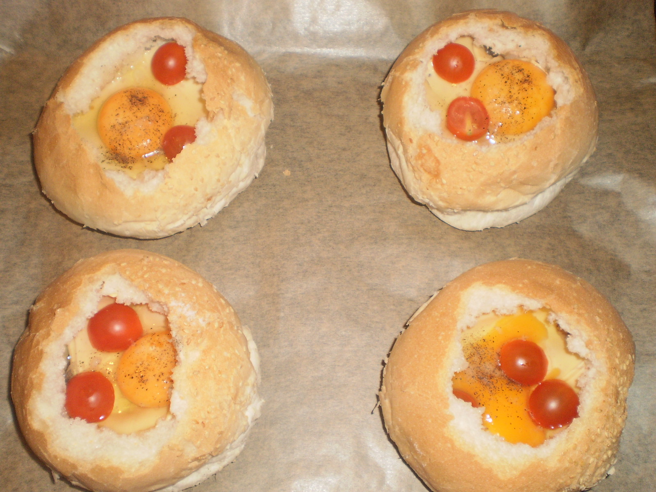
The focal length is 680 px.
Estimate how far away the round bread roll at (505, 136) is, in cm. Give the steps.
Endpoints: (482, 9), (482, 230)
Physical size ~ 11.5 cm
Size in the image = 230 - 9 = 221 px
Depth = focal length * physical size / size in the image = 680 * 11.5 / 221 = 35.4 cm
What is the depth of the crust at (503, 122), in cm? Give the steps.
Endpoints: (480, 9), (480, 230)
Physical size ~ 11.5 cm
Size in the image = 230 - 9 = 221 px
Depth = focal length * physical size / size in the image = 680 * 11.5 / 221 = 35.4 cm
